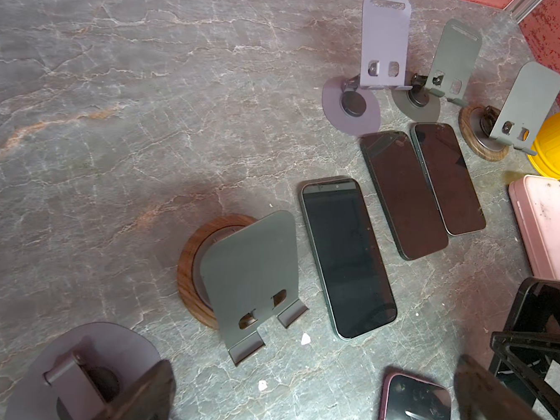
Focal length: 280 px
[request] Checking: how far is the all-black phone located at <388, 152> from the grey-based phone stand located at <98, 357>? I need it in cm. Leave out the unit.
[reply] 32.8
